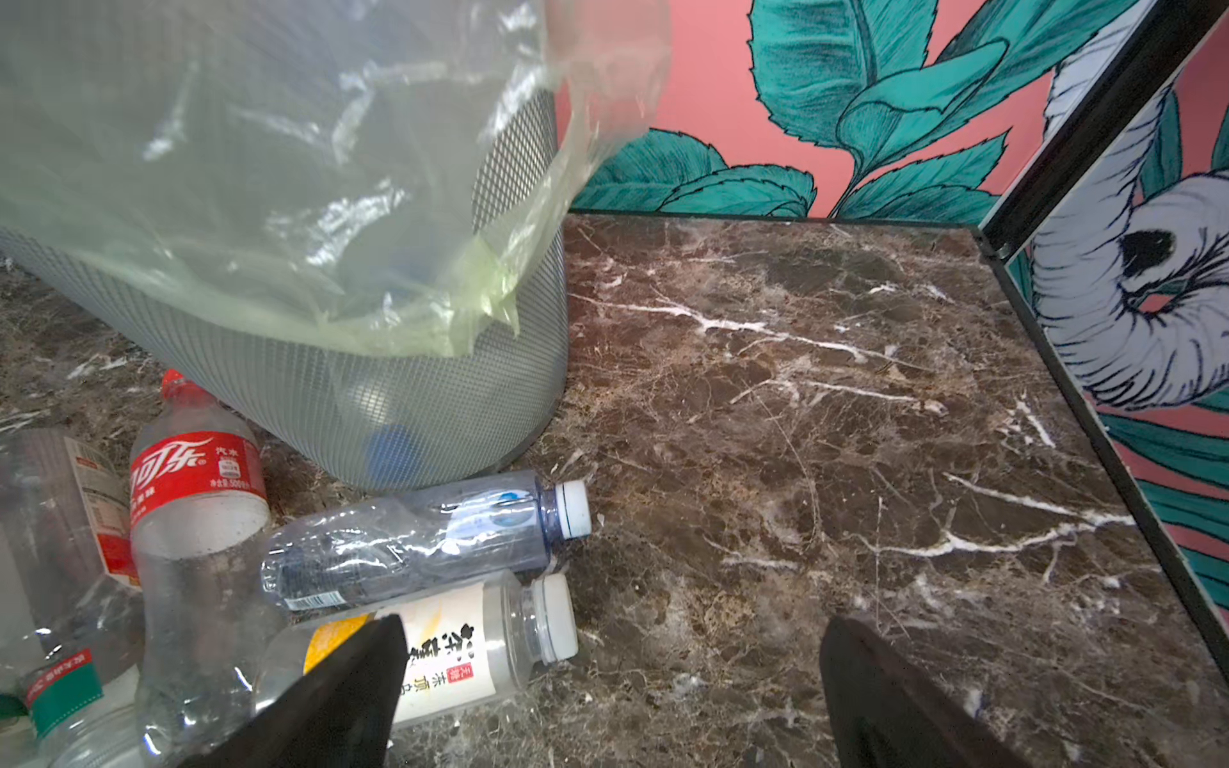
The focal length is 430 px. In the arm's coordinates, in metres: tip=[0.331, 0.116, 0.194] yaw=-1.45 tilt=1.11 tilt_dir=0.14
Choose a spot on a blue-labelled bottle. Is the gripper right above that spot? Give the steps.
Blue-labelled bottle: at (373, 550)
Where the gripper would land: (614, 703)
Error right in the picture ≈ -0.131 m
Error up in the picture ≈ 0.064 m
Picture right, in the arm's axes = (cos(yaw), sin(yaw)) = (cos(-1.45), sin(-1.45)) = (0.121, -0.993)
Picture up, in the arm's axes = (-sin(yaw), cos(yaw)) = (0.993, 0.121)
Move = error right × picture right + error up × picture up = -0.131 × (0.121, -0.993) + 0.064 × (0.993, 0.121) = (0.048, 0.138) m
Target = tip + move = (0.331, 0.116) + (0.048, 0.138) = (0.379, 0.254) m
Length of the move = √(0.048² + 0.138²) = 0.146 m
Lined up (within 0.02 m)? 0.146 ≥ 0.02, so no
